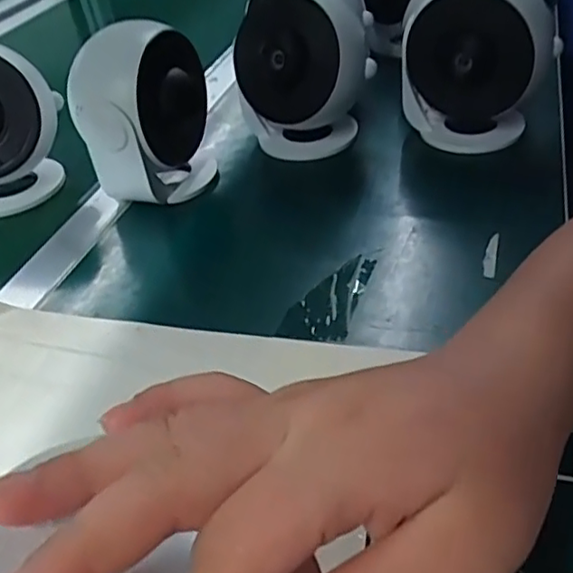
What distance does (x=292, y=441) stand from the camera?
145 millimetres

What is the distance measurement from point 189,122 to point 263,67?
0.078 meters

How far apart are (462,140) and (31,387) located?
394mm

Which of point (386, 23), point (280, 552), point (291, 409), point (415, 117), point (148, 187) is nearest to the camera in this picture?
point (280, 552)

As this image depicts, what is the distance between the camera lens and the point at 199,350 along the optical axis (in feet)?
1.259

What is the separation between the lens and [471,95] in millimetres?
514

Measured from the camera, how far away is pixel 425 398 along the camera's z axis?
14.7cm

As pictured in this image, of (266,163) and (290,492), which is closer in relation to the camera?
(290,492)

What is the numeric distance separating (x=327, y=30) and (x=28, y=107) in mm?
250

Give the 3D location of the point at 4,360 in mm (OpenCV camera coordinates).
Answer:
(-176, 46, 397)

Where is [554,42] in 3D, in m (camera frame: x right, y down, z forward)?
(0.218, -0.198, 0.491)

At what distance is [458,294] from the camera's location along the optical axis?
39.4 cm

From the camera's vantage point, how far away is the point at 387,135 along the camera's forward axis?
0.590 metres

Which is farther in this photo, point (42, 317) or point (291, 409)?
point (42, 317)

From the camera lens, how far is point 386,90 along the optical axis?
61.1 centimetres

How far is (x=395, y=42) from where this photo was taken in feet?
2.374

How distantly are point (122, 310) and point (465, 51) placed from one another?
33.3cm

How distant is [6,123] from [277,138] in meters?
0.230

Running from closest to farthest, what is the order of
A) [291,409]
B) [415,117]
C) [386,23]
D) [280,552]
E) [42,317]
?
[280,552] → [291,409] → [42,317] → [415,117] → [386,23]

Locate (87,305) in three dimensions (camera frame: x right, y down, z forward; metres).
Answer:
(-0.137, 0.013, 0.436)

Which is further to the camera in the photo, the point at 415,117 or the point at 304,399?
the point at 415,117

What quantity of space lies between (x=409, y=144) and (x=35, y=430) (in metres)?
0.393

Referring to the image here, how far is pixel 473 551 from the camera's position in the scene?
0.137 m
